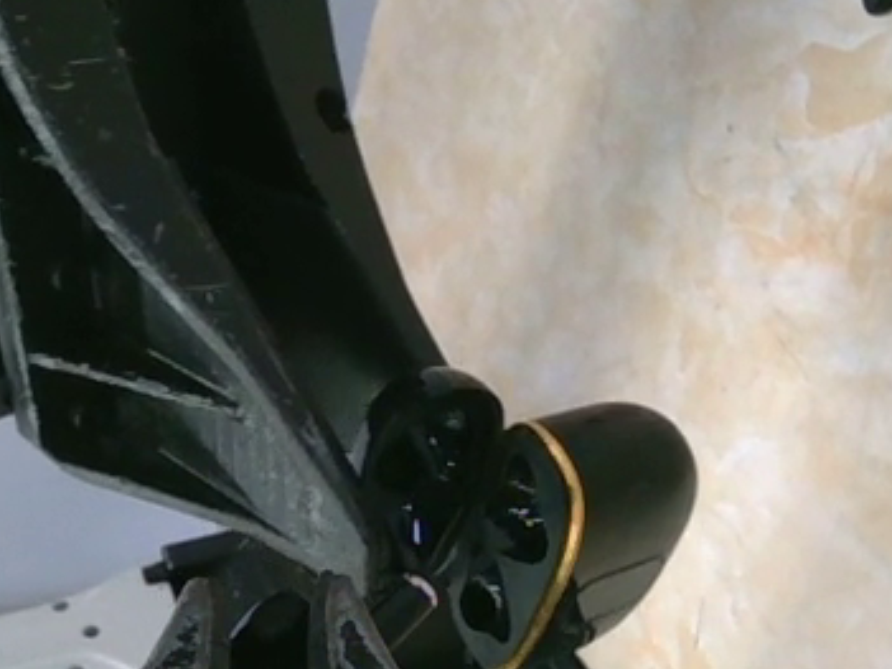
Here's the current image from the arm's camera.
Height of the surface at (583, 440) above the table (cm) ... 19
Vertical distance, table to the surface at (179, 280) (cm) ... 24
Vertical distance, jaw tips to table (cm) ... 23
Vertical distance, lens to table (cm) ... 29
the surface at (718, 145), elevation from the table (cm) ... 0
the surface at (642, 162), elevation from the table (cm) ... 0
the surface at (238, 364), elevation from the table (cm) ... 23
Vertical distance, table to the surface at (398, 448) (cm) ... 20
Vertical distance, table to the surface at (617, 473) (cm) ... 18
